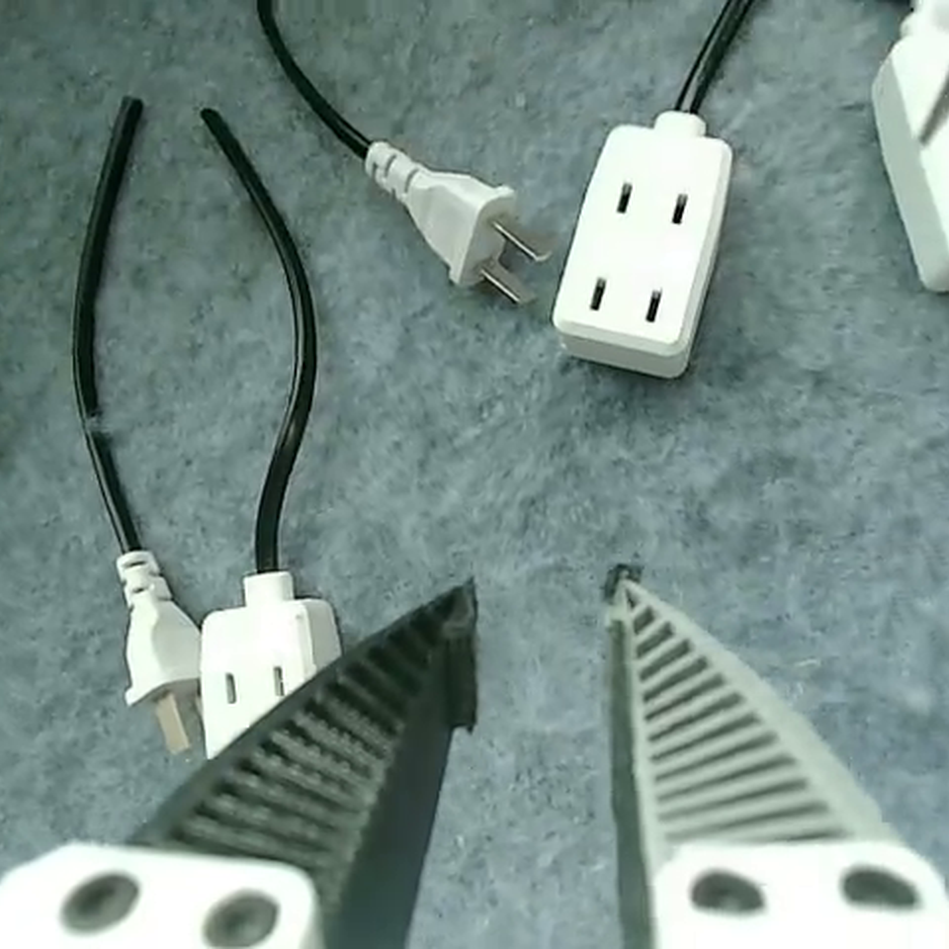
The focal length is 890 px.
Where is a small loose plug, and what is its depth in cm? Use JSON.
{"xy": [159, 663], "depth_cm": 20.9}
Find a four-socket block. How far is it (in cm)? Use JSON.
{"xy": [645, 242], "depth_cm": 18.7}
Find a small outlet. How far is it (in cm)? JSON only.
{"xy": [267, 663], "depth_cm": 20.3}
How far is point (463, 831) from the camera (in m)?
0.209
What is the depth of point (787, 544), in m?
0.196
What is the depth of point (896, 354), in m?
0.193
